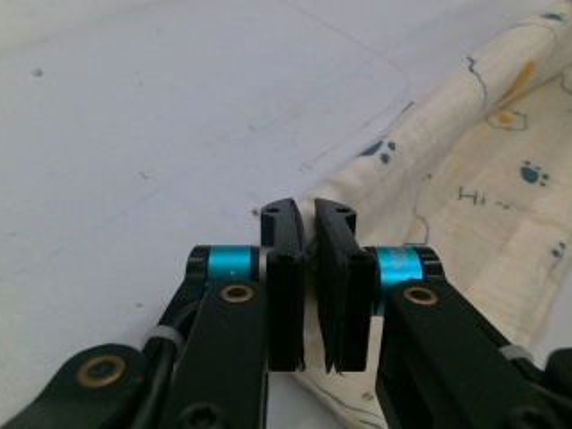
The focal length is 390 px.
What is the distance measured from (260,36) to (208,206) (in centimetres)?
16.3

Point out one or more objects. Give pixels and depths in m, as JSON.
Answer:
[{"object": "cloth", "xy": [497, 179], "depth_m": 0.223}]

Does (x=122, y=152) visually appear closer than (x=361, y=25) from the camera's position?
Yes

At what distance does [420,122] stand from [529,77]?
0.340 feet

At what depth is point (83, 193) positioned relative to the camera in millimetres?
172

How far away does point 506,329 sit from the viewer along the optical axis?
0.169 meters

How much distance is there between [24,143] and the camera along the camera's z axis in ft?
0.602

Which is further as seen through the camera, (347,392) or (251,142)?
(251,142)

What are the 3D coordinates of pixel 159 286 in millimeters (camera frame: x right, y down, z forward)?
(-50, 29, 152)

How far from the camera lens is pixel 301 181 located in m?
0.200

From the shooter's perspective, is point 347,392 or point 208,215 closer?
point 347,392

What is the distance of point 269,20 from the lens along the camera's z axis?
30.0 centimetres

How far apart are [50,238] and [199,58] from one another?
0.154 metres

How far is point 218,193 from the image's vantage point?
18.5 cm

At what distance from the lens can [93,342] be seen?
13.4 cm

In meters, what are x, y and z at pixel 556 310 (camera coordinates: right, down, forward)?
(0.123, 0.043, 0.181)

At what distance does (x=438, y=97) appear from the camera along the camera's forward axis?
6.92 inches

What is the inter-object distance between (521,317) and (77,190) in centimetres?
20.7
